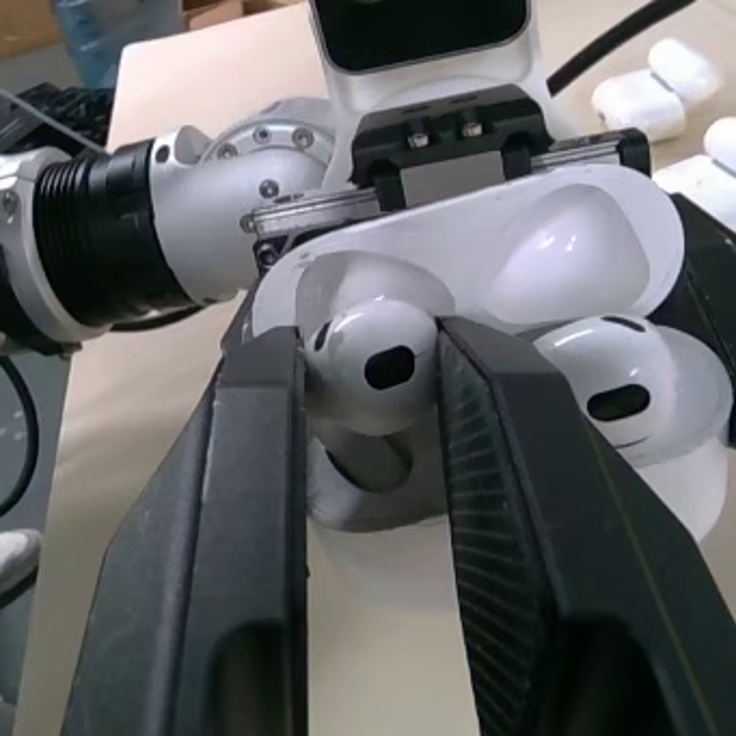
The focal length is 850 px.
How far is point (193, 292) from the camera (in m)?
0.261
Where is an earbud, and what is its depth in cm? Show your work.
Location: (370, 359)
Edge pixels: (371, 301), (371, 434)
Size in the image = 434 - 301 = 133 px
Real size ~ 1.6 cm
Depth = focal length * real size / size in the image = 850 * 1.6 / 133 = 10.2 cm
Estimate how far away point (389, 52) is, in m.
0.163
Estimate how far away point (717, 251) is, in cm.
13.1
